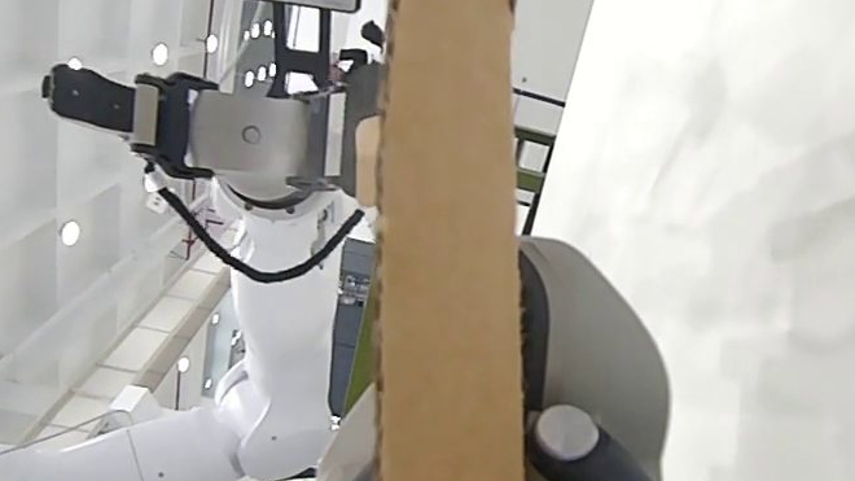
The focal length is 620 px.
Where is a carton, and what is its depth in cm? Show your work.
Pixel: (447, 209)
Edges: (377, 257), (518, 257)
Size in the image = 518 - 377 = 141 px
Physical size ≈ 1.9 cm
Depth = focal length × physical size / size in the image = 620 × 1.9 / 141 = 8.4 cm
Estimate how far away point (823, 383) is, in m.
0.23
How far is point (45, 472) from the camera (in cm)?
52.8
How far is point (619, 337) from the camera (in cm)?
10.3
